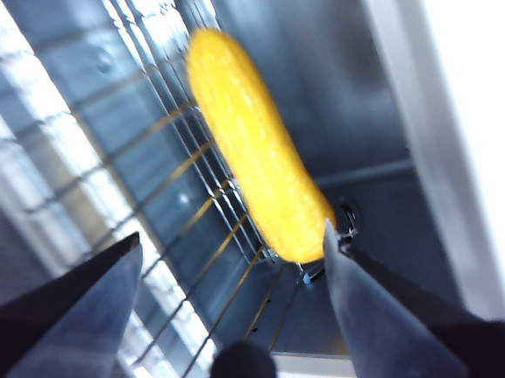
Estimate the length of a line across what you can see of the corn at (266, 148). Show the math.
Physical size ≈ 3.6 cm
Edges: (230, 168), (289, 136)
Apparent size = sqrt((289 - 230)^2 + (168 - 136)^2) = 67 px
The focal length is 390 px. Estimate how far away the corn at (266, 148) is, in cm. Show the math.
Distance from the camera = focal length * physical size / apparent size = 390 * 3.6 / 67 = 21.0 cm
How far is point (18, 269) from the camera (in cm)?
20.2
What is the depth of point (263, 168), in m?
0.201
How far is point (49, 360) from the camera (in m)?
0.054
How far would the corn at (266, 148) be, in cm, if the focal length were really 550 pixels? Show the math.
Distance from the camera = focal length * physical size / apparent size = 550 * 3.6 / 67 = 29.6 cm
